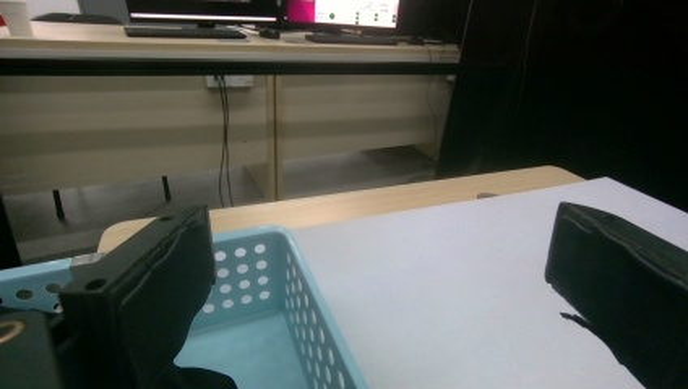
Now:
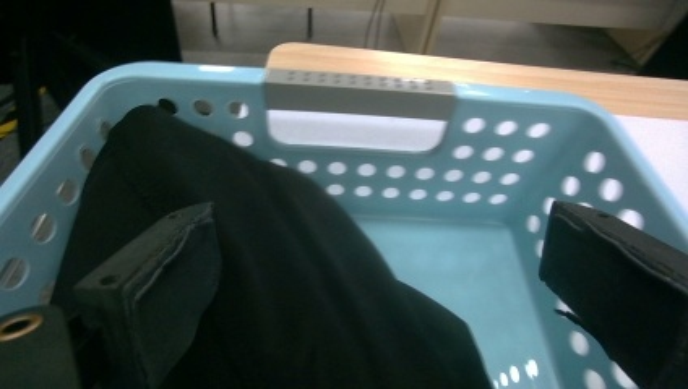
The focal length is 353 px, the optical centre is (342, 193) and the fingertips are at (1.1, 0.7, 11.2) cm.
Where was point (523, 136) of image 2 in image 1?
[254, 254]
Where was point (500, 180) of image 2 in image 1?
[258, 283]
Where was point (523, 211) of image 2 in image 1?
[282, 297]
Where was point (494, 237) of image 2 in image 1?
[274, 320]
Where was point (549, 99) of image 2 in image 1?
[259, 230]
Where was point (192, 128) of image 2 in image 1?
[15, 311]
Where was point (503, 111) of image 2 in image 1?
[234, 243]
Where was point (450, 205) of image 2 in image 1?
[236, 308]
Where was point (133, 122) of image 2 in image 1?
out of view
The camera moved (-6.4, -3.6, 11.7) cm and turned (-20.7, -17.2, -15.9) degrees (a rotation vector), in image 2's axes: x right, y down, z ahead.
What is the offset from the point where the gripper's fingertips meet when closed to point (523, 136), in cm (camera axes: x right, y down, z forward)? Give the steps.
Same point in image 1: (254, 254)
Lens distortion: small
With the camera's turn undone = (254, 254) rotated by (20.7, 17.2, 15.9) degrees = (366, 114)
Disparity in x = 366 - 523 = -157 px
Pixels from centre = 366 - 342 = 24 px
Depth = (focal length * move right - pixels from centre * move ahead) / disparity = (353 * (-6.4) - 24 * 11.7) / (-157) = (-2259.2 - 280.8) / (-157) = -2540 / (-157) = 16.2 cm
Right of the camera = (x - centre x) * depth / focal length = (523 - 342) * 16.2 / 353 = 8.3 cm
Down from the camera = (y - centre y) * depth / focal length = (136 - 193) * 16.2 / 353 = -2.6 cm
From the fingertips = (right, down, depth) - fingertips = (8.3, -2.6, 16.2) - (1.1, 0.7, 11.2) = (7.2, -3.3, 5.0) cm
Between the fingers? no
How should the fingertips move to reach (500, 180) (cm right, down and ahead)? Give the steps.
Same point in image 1: (258, 283)
Lens distortion: small
With the camera's turn undone = (258, 283) rotated by (20.7, 17.2, 15.9) degrees = (363, 143)
Disparity in x = 363 - 500 = -137 px
Pixels from centre = 363 - 342 = 21 px
Depth = (focal length * move right - pixels from centre * move ahead) / disparity = (353 * (-6.4) - 21 * 11.7) / (-137) = (-2259.2 - 245.7) / (-137) = -2504.9 / (-137) = 18.3 cm
Right of the camera = (x - centre x) * depth / focal length = (500 - 342) * 18.3 / 353 = 8.2 cm
Down from the camera = (y - centre y) * depth / focal length = (180 - 193) * 18.3 / 353 = -0.7 cm
From the fingertips = (right, down, depth) - fingertips = (8.2, -0.7, 18.3) - (1.1, 0.7, 11.2) = (7.1, -1.4, 7.1) cm
Between the fingers? no
